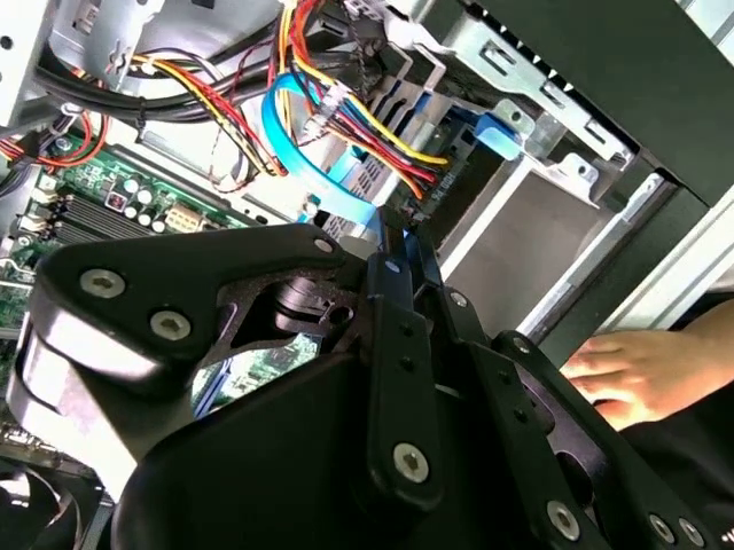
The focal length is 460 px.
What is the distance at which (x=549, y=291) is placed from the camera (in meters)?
0.185

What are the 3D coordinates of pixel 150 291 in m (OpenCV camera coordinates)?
(-0.035, 0.003, 0.074)

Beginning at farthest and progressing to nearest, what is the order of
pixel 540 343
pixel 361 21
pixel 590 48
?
pixel 361 21 > pixel 540 343 > pixel 590 48

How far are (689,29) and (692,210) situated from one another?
0.064 metres

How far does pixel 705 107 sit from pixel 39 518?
42.2 cm

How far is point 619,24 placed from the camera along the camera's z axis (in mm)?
136

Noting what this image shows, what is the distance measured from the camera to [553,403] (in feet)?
0.352

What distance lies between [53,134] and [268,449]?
269mm

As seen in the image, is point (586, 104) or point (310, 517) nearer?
point (310, 517)

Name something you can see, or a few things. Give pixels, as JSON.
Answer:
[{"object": "light-blue cable", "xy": [284, 150]}]

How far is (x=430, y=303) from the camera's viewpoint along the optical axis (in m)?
0.128

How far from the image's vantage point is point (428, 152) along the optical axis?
16.8 centimetres

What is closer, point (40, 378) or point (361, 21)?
point (40, 378)

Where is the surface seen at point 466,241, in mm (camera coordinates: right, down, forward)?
(41, -13, 184)

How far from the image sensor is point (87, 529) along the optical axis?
1.018 ft

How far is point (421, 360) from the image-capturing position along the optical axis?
8.8cm

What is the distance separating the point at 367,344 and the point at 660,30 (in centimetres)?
13.6

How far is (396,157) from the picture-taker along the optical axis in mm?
162
